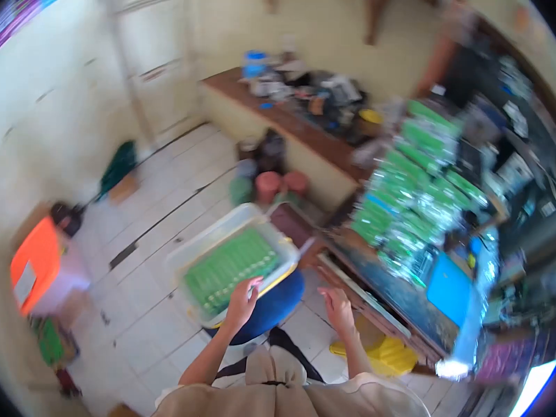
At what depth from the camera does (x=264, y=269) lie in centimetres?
71.3

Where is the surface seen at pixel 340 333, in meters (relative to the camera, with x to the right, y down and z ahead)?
(0.147, 0.292, 0.422)

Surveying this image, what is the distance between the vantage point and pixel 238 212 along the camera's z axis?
2.264ft

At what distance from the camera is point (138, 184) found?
1.37 metres

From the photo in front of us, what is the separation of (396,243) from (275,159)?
1054mm

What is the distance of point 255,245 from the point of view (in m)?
0.74

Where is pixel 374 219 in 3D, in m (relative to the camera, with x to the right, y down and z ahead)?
(0.255, 0.029, 0.527)

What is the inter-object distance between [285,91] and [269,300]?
2.726 ft

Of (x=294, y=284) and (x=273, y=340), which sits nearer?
(x=294, y=284)

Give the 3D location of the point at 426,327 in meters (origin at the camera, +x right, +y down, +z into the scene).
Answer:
(0.457, 0.369, 0.460)

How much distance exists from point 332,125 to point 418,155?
0.49m

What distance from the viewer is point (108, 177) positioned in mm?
1179

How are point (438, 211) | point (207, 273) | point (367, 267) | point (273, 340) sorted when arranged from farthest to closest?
1. point (273, 340)
2. point (207, 273)
3. point (367, 267)
4. point (438, 211)

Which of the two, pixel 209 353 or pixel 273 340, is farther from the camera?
pixel 273 340

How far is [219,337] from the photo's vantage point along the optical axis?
15.41 inches

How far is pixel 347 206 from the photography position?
0.66 metres

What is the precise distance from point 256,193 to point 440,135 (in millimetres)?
1179

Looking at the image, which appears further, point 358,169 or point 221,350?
point 358,169

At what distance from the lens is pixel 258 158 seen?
145.3cm

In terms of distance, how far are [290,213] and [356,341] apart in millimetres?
685

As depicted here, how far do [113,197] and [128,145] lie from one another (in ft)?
1.36

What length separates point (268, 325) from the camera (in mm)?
733

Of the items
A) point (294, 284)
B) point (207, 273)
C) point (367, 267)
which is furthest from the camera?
point (294, 284)
